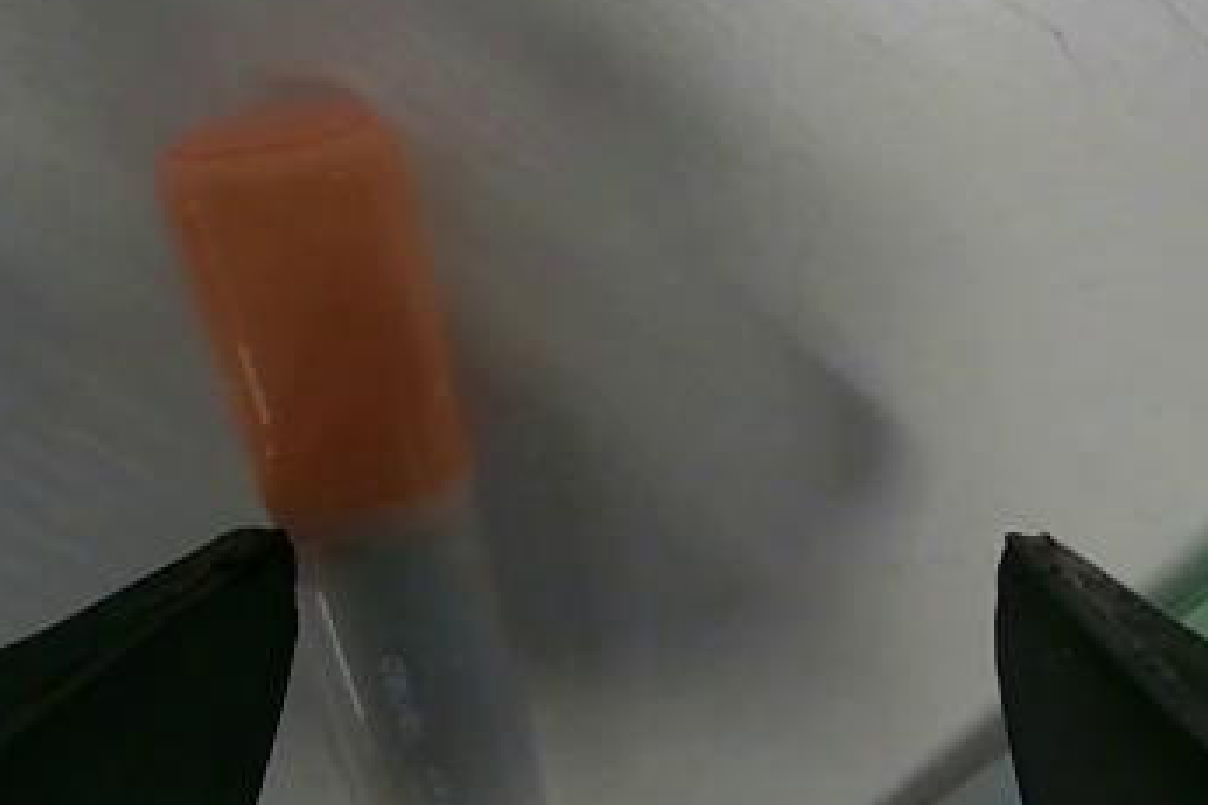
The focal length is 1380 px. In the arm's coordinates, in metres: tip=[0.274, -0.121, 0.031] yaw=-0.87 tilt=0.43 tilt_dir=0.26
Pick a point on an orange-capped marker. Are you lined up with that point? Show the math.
Orange-capped marker: at (320, 306)
Spot straight below the gripper: (613, 468)
Offset right in the image ≈ -0.030 m
Offset up in the image ≈ 0.028 m
Image right, in the arm's axes = (cos(yaw), sin(yaw)) = (cos(-0.87), sin(-0.87)) = (0.645, -0.764)
Image up, in the arm's axes = (-sin(yaw), cos(yaw)) = (0.764, 0.645)
Move = offset right × image right + offset up × image up = -0.030 × (0.645, -0.764) + 0.028 × (0.764, 0.645) = (0.002, 0.041) m
Target = tip + move = (0.274, -0.121) + (0.002, 0.041) = (0.276, -0.080) m
Distance to move = √(0.002² + 0.041²) = 0.041 m
Lined up (within 0.02 m)? 0.041 ≥ 0.02, so no
